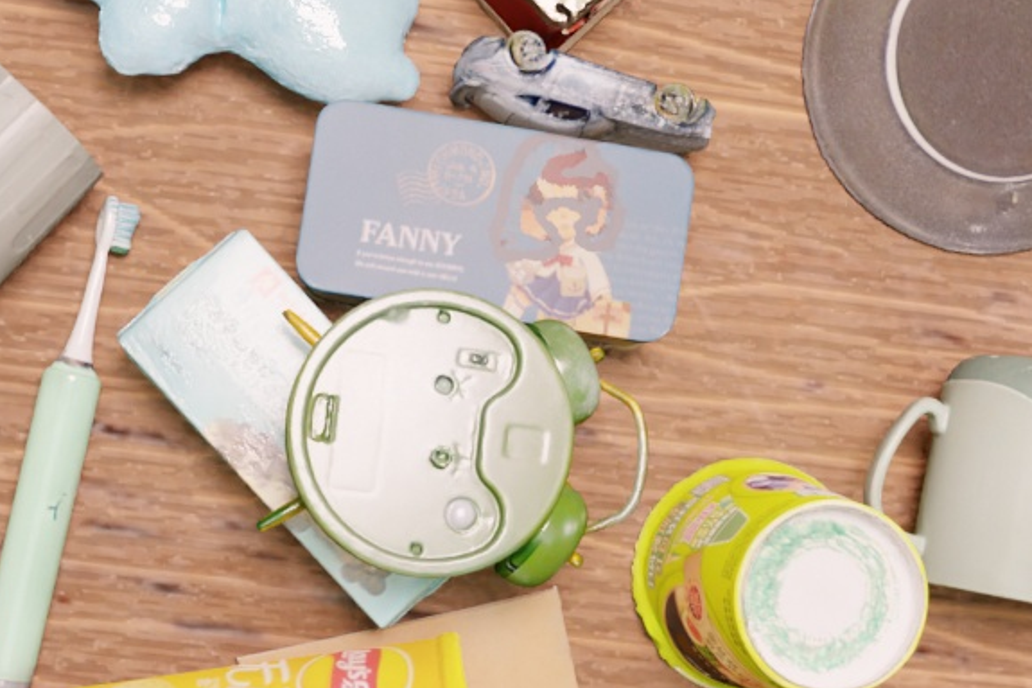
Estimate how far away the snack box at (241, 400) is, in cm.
72.7
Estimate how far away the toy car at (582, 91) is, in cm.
74.2
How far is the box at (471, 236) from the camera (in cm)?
73.3
